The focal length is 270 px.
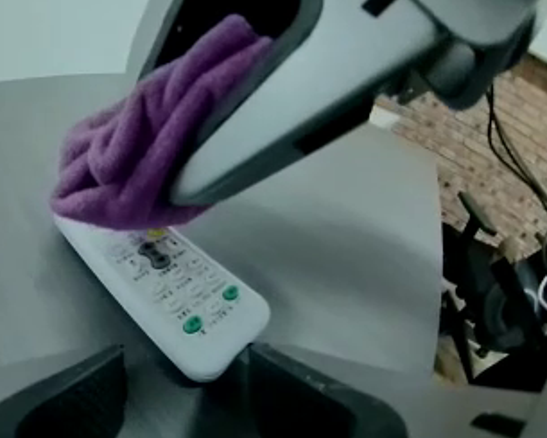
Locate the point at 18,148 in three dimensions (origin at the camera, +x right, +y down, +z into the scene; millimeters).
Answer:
(-243, -73, 182)

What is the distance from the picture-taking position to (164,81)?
3.74 inches

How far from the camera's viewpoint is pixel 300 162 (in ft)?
1.18

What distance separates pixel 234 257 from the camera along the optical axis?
0.17 metres

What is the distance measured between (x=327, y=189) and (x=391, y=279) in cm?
12.9

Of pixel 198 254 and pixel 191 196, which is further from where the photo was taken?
pixel 198 254

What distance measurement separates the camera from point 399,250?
9.99 inches

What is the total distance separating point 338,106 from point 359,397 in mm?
80

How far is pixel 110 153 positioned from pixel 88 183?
0.058 feet

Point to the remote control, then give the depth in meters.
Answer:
(173, 288), 0.110 meters

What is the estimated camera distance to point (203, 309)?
10.8 centimetres

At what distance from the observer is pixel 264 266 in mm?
175

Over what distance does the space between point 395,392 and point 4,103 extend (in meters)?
0.56

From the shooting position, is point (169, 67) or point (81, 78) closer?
point (169, 67)

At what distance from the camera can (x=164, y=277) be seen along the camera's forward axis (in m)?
0.11

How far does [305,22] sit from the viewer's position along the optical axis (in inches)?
3.34

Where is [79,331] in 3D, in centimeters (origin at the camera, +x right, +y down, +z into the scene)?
(-8.1, 5.2, 9.3)

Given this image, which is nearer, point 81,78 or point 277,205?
point 277,205
